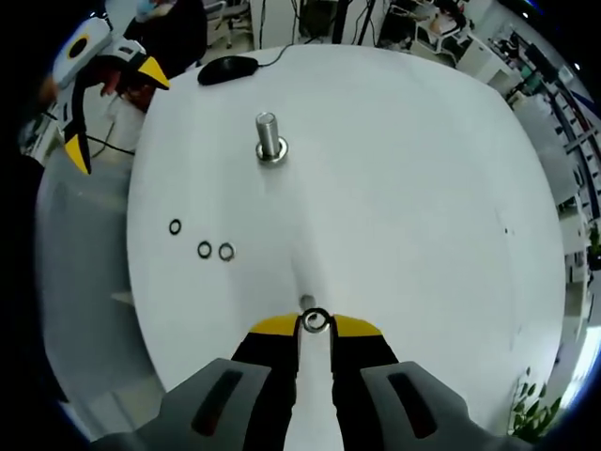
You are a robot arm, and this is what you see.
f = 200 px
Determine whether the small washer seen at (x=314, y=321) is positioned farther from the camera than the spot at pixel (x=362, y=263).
Nope.

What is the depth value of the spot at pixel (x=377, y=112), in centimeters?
Close to 24.8 centimeters.

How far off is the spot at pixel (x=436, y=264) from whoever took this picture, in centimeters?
Around 20.3 centimeters.

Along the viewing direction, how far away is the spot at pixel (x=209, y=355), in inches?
The depth is 6.7 inches.

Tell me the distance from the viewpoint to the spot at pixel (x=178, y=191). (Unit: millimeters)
Close to 209 millimeters.

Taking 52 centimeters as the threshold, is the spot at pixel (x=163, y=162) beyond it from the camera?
Nope.

